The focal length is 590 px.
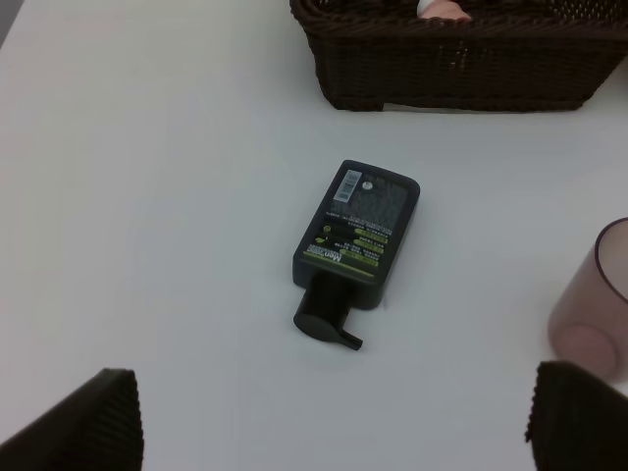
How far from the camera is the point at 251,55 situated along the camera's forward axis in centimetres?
57.3

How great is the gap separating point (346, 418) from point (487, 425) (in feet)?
0.285

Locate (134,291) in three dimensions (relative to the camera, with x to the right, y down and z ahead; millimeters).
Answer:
(-129, 36, 419)

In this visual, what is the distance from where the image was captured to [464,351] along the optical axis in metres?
0.400

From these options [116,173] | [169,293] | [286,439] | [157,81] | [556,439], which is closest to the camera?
[556,439]

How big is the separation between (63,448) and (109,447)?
0.017m

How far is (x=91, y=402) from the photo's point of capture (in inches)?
4.03

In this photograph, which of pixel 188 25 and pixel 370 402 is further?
pixel 188 25

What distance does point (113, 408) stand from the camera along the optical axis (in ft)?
0.352

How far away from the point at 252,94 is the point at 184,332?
0.790ft

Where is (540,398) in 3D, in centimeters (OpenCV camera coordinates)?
(4.3, 3.1, 11.8)

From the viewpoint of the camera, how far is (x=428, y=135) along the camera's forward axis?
51.8 cm

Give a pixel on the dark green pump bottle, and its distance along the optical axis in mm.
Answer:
(358, 235), 408 mm

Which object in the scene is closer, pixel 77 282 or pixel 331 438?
pixel 331 438

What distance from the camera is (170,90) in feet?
1.772

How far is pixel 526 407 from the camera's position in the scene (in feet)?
1.243

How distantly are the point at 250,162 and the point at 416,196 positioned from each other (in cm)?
14.5

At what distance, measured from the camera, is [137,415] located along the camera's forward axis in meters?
0.121
